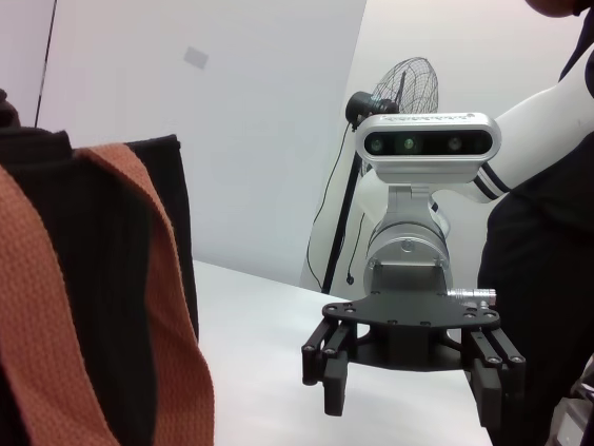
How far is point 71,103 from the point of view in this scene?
86.7cm

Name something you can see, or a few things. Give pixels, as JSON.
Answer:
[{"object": "standing fan", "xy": [406, 86]}, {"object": "bag", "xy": [64, 315]}]

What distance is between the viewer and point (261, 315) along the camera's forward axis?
28.84 inches

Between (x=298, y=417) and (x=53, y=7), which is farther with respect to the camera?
(x=53, y=7)

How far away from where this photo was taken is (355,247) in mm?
2625

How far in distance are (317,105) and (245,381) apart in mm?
449

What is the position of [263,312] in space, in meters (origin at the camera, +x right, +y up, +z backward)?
(-0.039, -0.105, -0.747)

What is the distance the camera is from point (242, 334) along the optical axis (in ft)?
2.168

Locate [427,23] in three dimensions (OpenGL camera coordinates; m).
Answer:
(0.461, 0.708, -2.300)

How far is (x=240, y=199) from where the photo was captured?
2.971ft

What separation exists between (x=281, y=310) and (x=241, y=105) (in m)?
0.292

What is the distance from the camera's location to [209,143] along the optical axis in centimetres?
88.8

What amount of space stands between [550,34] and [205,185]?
1841 millimetres

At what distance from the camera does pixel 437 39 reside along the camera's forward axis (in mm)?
2312

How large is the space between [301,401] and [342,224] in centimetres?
200.1

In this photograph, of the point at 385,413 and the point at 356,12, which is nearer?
the point at 385,413

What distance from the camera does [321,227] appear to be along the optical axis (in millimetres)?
2654
